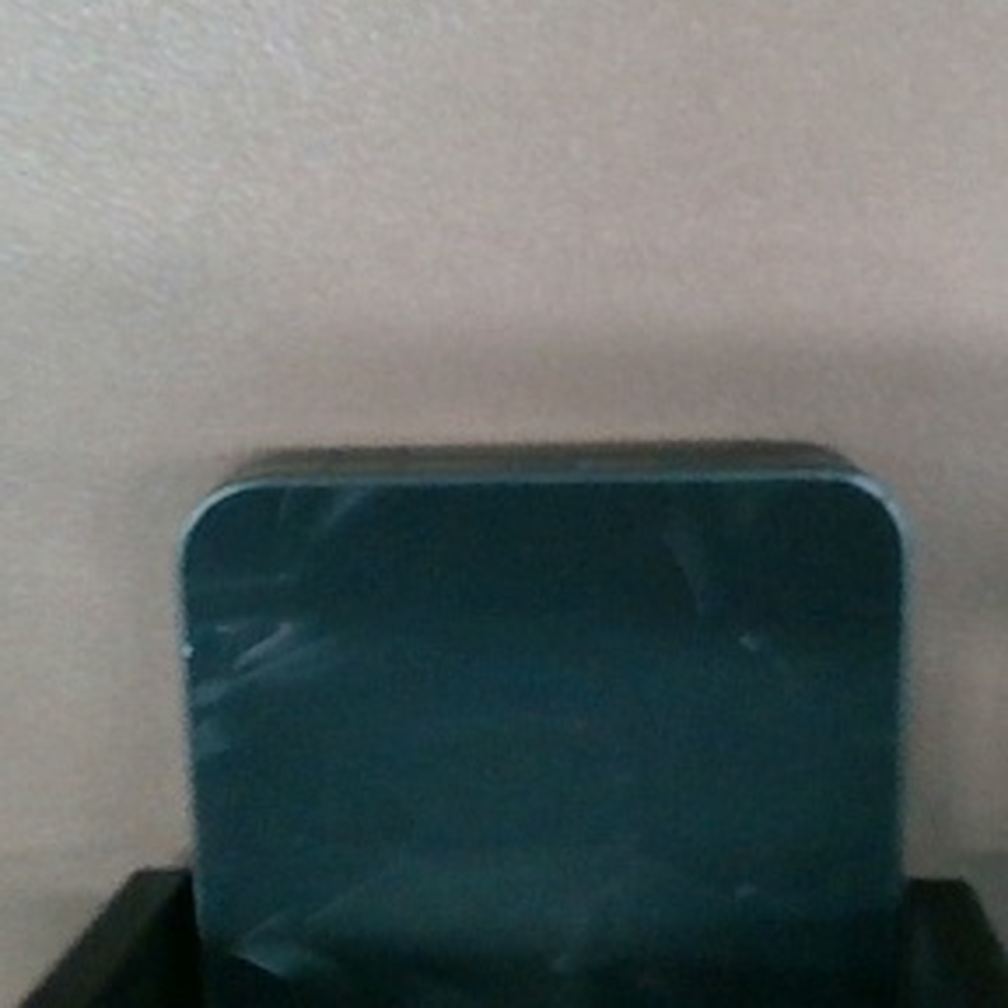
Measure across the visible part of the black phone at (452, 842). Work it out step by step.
Actual size: about 7.1 cm
Edges: (192, 855), (902, 821)
Size in the image = sqrt((902 - 192)^2 + (855 - 821)^2) = 711 px
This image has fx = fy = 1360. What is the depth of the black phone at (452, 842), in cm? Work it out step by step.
Distance = focal length * actual size / size in the image = 1360 * 7.1 / 711 = 13.6 cm
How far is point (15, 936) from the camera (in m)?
0.155
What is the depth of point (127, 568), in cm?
14.9
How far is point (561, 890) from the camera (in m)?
0.136
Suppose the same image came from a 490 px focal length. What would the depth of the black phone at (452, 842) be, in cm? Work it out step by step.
Distance = focal length * actual size / size in the image = 490 * 7.1 / 711 = 4.9 cm
